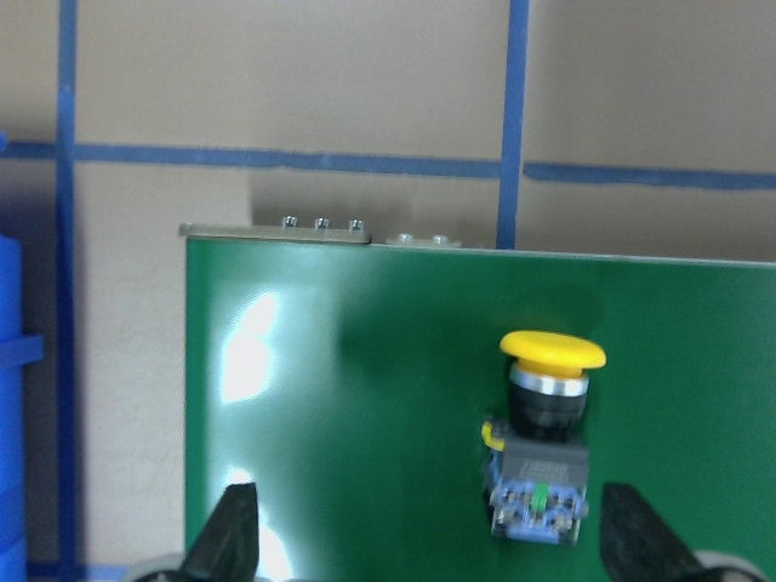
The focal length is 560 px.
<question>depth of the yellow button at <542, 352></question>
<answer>I'd say 228 millimetres.</answer>
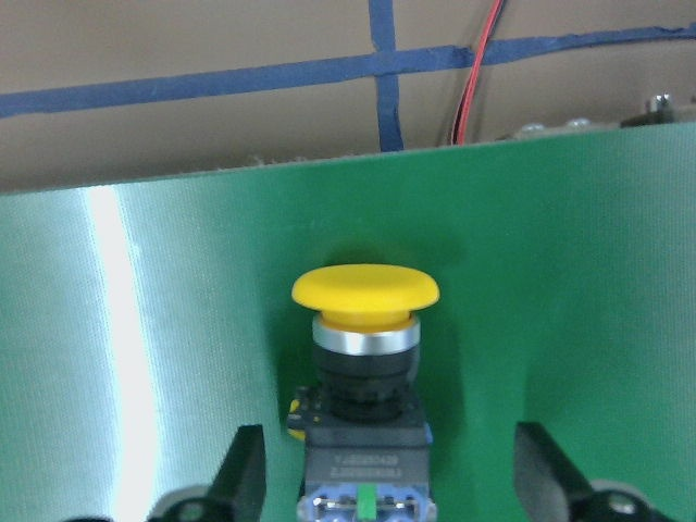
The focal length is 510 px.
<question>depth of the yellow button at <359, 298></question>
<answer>I'd say 138 millimetres.</answer>
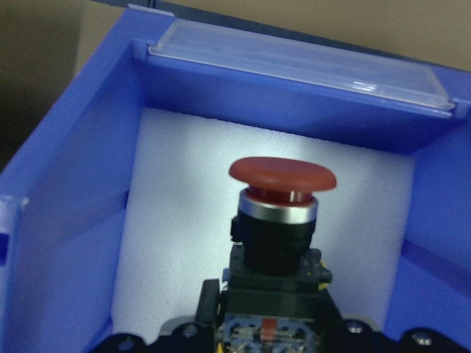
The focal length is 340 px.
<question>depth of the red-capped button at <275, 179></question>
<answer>I'd say 127 millimetres.</answer>
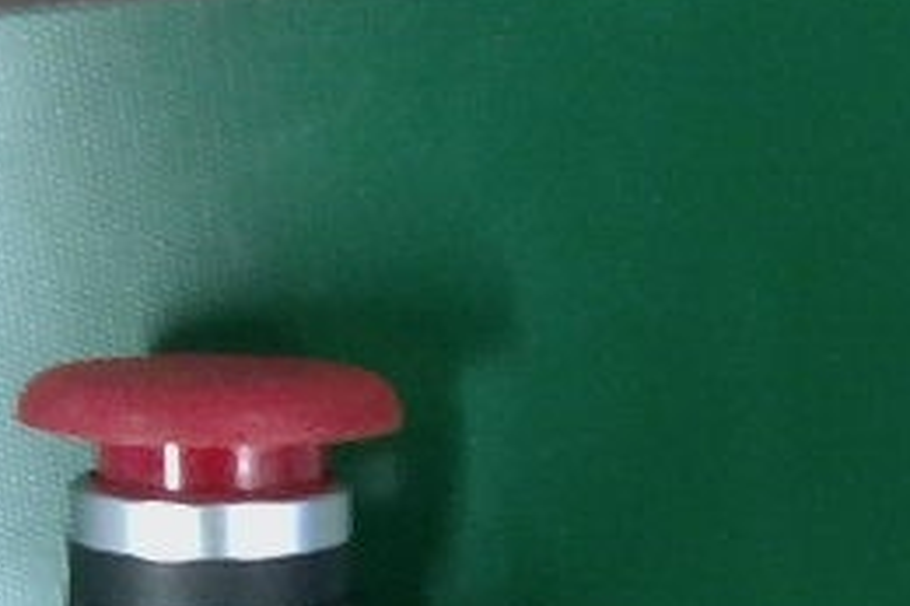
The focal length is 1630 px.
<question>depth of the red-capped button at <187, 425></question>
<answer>I'd say 161 millimetres.</answer>
